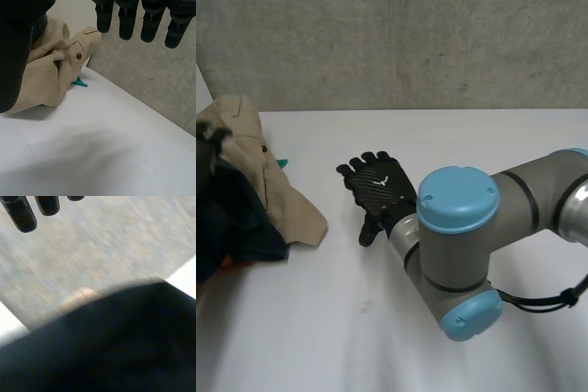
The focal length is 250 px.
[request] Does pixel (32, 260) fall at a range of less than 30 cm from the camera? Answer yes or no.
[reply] no
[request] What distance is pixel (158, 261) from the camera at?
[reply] 72.2 cm
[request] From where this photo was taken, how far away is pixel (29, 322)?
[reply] 74.8 cm
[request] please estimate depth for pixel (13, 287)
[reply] 72.1 cm
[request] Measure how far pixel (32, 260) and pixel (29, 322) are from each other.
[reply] 18.3 cm
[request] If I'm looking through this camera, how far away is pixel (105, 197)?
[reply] 67.4 cm
